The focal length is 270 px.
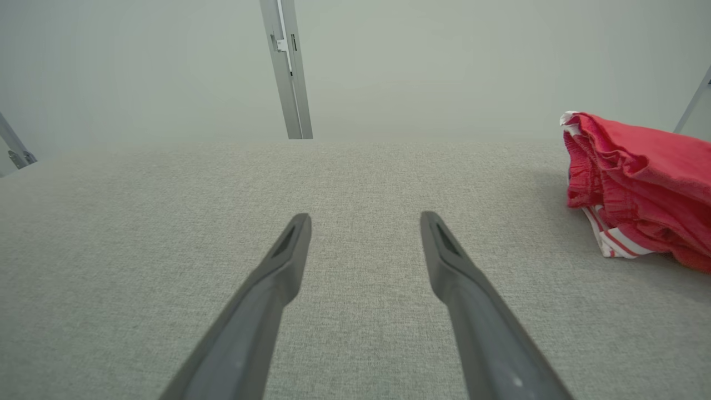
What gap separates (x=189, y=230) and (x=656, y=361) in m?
0.372

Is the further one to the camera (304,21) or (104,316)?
(304,21)

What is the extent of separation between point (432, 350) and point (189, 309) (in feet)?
0.570

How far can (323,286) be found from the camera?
20.9 cm

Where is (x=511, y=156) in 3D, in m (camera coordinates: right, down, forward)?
(0.212, -0.057, 0.369)

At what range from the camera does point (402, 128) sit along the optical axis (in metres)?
0.741

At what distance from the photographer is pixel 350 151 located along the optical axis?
0.398m

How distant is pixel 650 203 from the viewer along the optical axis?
187mm

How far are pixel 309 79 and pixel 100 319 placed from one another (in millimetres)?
641

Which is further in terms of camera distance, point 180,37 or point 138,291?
point 180,37

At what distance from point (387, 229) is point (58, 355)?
0.262 m

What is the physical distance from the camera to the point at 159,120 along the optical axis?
0.803m

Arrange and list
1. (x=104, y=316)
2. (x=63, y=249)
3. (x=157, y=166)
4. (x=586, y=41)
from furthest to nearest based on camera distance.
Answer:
(x=586, y=41) → (x=157, y=166) → (x=63, y=249) → (x=104, y=316)

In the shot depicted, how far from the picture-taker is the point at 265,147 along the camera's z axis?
1.430 feet

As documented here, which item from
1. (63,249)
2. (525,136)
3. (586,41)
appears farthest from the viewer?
(525,136)

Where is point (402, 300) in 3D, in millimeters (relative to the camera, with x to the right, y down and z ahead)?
(34, 73, 197)

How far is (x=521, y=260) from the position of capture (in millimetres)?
220

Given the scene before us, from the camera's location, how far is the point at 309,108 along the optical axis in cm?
74.1

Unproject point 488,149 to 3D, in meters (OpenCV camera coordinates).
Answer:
(0.192, -0.072, 0.395)

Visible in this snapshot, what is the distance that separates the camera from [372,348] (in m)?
0.173

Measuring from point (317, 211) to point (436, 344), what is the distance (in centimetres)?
16.0

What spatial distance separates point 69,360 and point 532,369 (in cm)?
27.2
